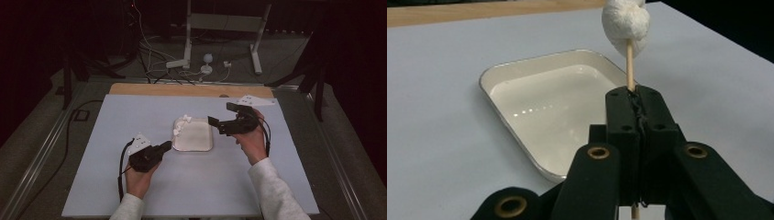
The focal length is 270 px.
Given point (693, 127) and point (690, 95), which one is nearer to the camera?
point (693, 127)

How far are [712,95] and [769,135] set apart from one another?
8.2 centimetres

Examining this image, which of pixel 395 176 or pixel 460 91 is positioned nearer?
pixel 395 176

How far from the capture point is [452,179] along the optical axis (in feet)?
0.645

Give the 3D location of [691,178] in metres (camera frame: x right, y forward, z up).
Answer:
(0.026, 0.061, -0.016)

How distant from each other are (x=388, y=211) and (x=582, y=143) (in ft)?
0.453

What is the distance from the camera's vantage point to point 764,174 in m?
0.253

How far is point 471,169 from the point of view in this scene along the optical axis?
20.5 centimetres

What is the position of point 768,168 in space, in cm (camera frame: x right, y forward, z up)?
(19.3, 26.0, -6.0)

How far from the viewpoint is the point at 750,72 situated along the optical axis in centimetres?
41.9

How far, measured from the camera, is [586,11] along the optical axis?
0.468 meters

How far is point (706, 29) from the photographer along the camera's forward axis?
0.530 meters

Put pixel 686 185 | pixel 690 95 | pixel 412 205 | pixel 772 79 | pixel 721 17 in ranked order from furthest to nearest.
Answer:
pixel 721 17 → pixel 772 79 → pixel 690 95 → pixel 412 205 → pixel 686 185

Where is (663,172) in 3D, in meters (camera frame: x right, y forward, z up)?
(0.024, 0.078, -0.018)

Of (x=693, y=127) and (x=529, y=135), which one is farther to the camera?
(x=693, y=127)

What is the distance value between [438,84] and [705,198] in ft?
0.881

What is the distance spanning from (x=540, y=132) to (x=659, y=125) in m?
0.173

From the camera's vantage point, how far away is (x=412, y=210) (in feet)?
0.582

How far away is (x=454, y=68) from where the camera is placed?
28.8 centimetres

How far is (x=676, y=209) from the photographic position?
0.072m

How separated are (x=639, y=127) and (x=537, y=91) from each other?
21.0cm

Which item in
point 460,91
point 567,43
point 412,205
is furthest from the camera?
point 567,43
